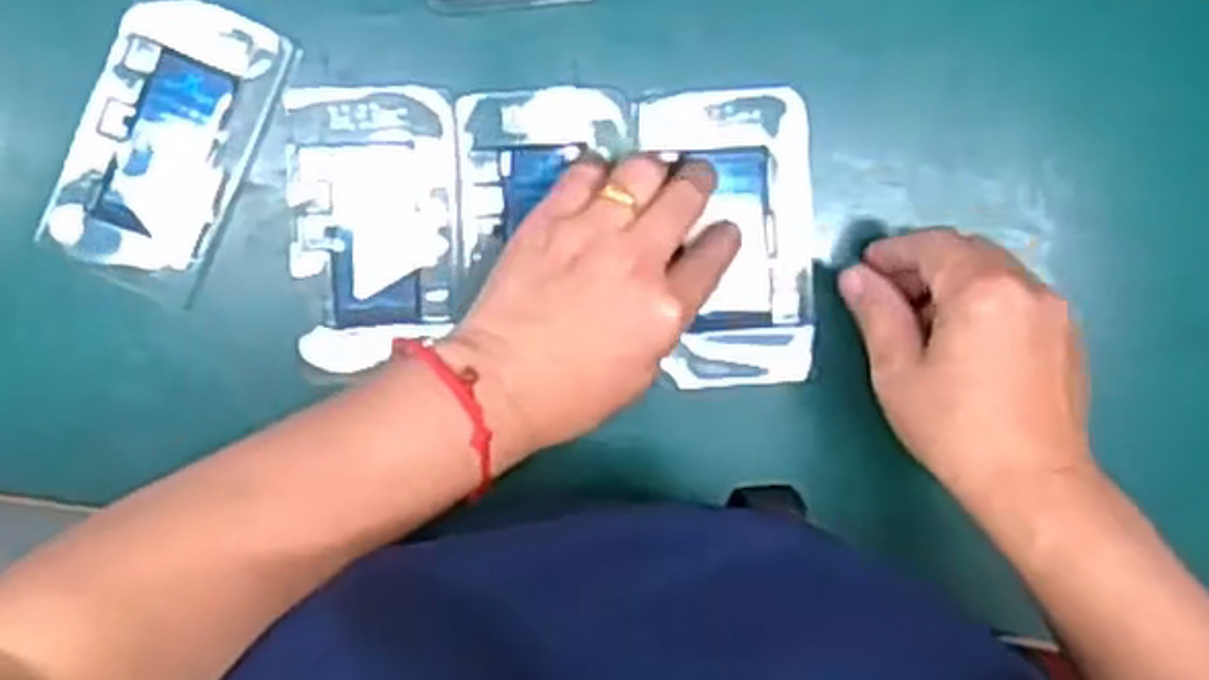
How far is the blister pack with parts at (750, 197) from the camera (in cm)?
57.6
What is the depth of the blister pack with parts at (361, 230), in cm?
58.0
